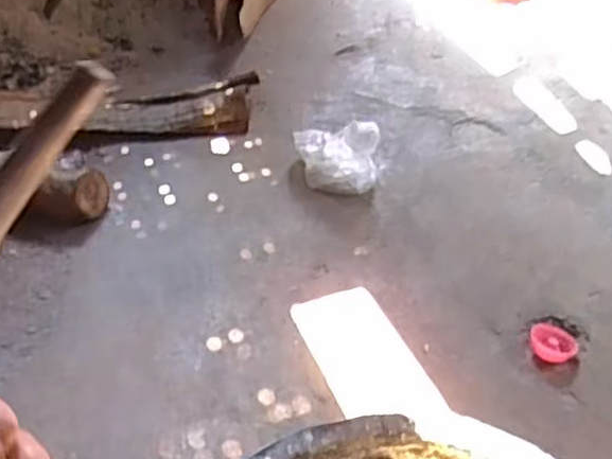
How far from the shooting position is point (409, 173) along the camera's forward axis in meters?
1.32

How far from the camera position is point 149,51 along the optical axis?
164.5 cm

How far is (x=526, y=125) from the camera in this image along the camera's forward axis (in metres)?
1.42

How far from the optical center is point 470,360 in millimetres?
1015

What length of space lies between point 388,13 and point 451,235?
77.2 cm

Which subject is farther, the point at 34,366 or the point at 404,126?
the point at 404,126

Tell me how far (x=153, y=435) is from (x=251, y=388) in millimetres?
141

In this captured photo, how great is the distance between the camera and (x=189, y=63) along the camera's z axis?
5.281ft

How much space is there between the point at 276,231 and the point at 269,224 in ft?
0.08

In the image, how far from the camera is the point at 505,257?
1168 millimetres

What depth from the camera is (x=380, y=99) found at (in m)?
1.51

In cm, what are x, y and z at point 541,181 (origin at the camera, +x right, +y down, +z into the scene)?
(40.0, -7.9, 130.2)

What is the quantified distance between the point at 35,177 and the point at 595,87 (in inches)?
56.10

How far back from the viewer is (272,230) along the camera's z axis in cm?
119.6

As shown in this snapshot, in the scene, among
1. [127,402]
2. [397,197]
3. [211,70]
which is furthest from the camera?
[211,70]

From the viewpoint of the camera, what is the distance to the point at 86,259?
46.02 inches

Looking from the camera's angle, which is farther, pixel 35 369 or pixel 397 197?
pixel 397 197

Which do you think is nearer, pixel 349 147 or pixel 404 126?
pixel 349 147

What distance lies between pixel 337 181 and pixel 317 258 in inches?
6.86

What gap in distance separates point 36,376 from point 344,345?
42.2cm

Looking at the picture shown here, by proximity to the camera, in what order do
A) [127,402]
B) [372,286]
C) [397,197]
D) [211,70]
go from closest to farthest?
[127,402] → [372,286] → [397,197] → [211,70]

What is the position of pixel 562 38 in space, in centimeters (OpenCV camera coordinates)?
(54.6, -40.3, 165.9)

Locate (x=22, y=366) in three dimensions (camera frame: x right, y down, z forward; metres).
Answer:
(-0.392, 0.189, 1.010)
